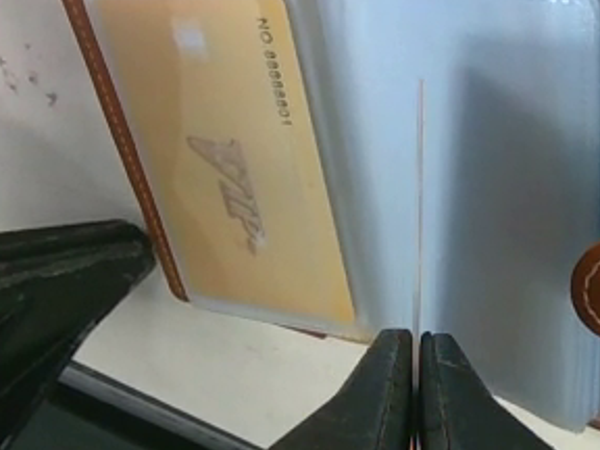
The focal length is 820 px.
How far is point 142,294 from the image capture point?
274 millimetres

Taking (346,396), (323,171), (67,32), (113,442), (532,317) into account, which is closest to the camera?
(346,396)

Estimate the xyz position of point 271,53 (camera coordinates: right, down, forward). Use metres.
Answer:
(-0.005, -0.036, 0.178)

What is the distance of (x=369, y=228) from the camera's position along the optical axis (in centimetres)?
18.8

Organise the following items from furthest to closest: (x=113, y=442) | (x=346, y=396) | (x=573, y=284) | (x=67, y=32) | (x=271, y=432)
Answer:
(x=113, y=442) > (x=271, y=432) > (x=67, y=32) > (x=573, y=284) > (x=346, y=396)

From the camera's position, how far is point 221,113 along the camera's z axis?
195mm

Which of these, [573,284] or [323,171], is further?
[323,171]

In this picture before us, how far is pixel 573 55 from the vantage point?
0.443 feet

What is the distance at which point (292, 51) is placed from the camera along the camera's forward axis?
17.5 cm

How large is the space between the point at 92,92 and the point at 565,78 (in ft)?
0.462

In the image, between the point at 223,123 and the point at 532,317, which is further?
the point at 223,123

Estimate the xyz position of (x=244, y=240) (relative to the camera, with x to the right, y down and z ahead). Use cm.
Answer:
(-1.3, 0.4, 21.4)

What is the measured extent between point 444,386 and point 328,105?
83mm

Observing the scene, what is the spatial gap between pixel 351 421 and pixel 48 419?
0.291m

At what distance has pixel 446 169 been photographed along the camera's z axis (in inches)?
6.46

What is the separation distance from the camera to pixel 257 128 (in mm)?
191

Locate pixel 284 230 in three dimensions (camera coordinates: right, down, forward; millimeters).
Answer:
(-3, 1, 204)

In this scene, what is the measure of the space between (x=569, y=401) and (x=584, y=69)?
73mm

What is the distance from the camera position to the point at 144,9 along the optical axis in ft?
0.632

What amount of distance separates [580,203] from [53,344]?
0.160 metres

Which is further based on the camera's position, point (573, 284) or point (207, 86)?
point (207, 86)

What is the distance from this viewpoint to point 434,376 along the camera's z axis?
0.118 meters

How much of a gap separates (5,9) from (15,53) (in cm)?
1.3
